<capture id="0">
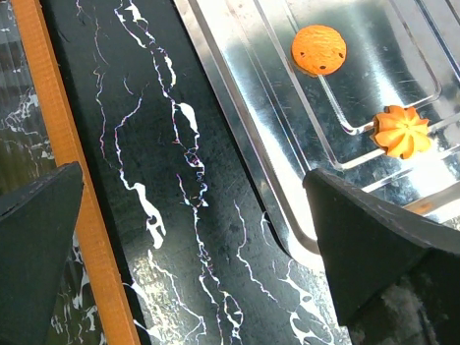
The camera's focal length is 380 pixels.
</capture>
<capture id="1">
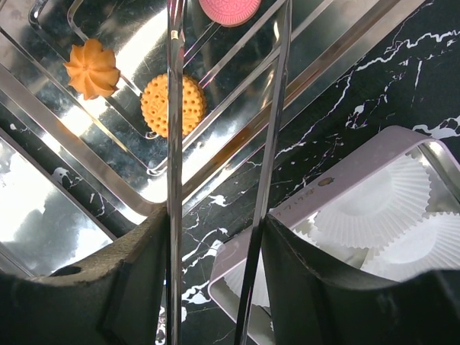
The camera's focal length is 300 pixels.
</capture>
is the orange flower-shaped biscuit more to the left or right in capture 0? Right
